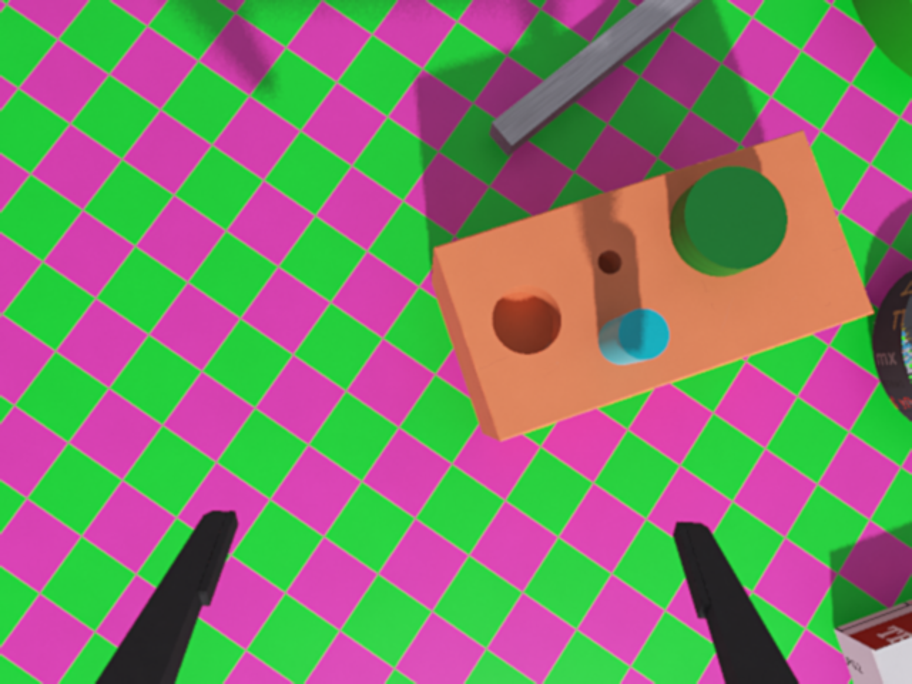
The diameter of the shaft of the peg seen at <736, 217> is 1.2 inches.
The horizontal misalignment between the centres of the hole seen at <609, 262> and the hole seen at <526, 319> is 1.2 inches.
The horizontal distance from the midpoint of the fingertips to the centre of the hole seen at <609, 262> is 3.3 inches.
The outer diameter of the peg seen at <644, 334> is 0.6 inches.
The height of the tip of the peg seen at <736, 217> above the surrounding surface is 0.5 inches.
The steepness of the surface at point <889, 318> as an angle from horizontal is 86 degrees.
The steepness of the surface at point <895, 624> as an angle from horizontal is 90 degrees.
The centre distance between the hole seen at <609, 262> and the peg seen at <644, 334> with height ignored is 1.0 inches.
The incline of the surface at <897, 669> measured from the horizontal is 0 degrees.
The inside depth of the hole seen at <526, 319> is 0.5 inches.
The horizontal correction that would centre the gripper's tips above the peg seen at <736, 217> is 4.5 inches.
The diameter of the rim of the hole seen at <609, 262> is 0.3 inches.
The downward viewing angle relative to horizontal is 84 degrees.
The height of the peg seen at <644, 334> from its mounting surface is 0.8 inches.
